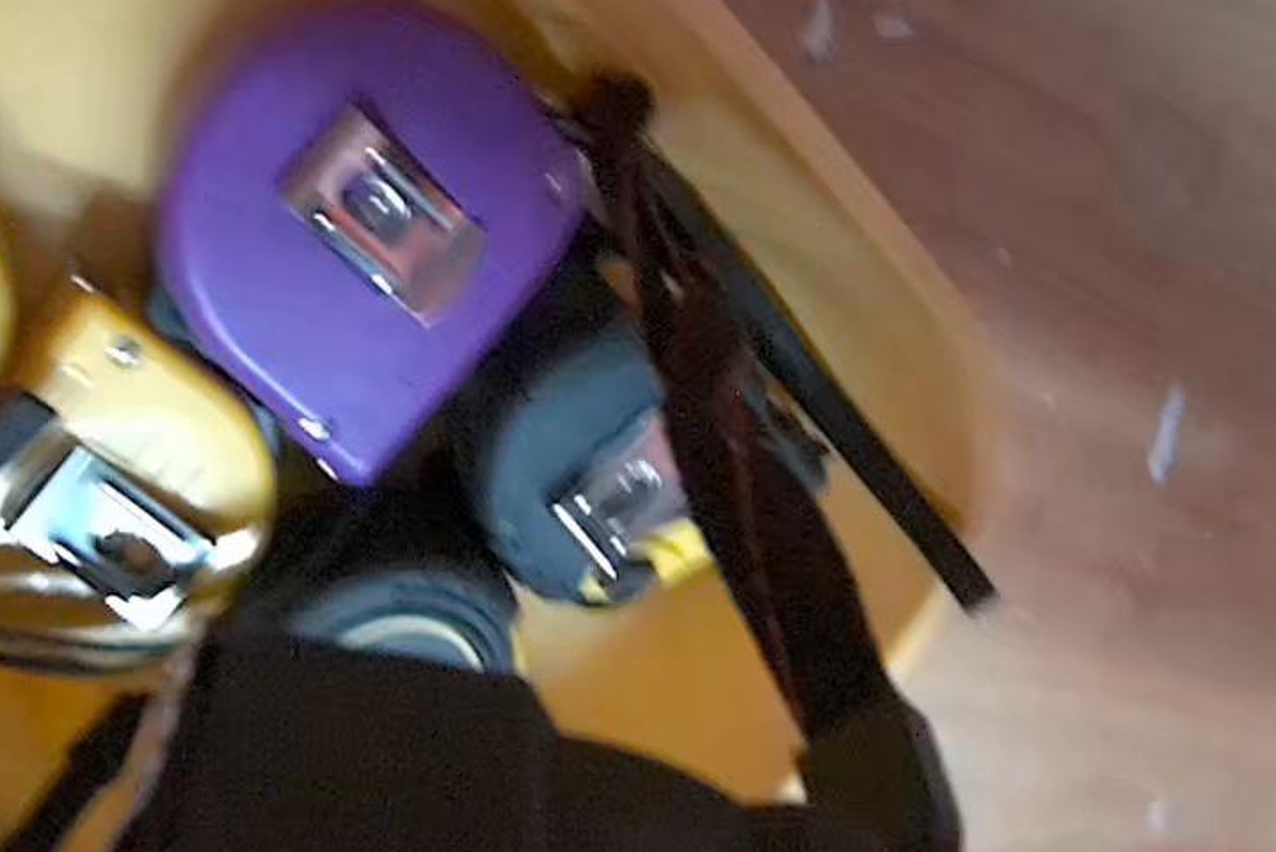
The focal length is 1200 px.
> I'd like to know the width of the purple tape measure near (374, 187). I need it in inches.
2.4
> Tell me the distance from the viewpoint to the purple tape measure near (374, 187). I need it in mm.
198
